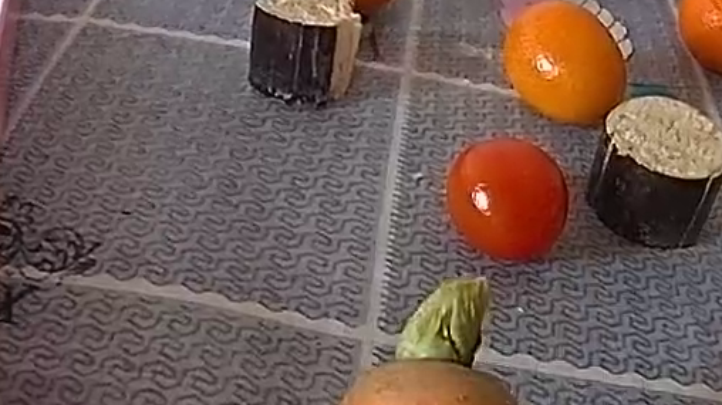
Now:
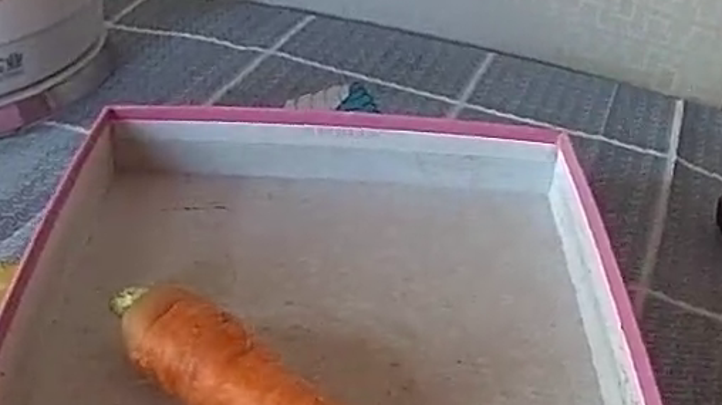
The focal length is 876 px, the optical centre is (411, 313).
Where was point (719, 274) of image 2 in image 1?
out of view
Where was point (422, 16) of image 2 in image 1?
out of view
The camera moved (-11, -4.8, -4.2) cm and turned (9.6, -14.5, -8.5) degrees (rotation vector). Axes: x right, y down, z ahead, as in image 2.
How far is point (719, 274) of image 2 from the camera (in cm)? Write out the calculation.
In image 1: out of view, so can't triangulate
Estimated depth ≈ 33.3 cm
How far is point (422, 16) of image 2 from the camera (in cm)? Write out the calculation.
In image 1: out of view, so can't triangulate
Estimated depth ≈ 47.2 cm
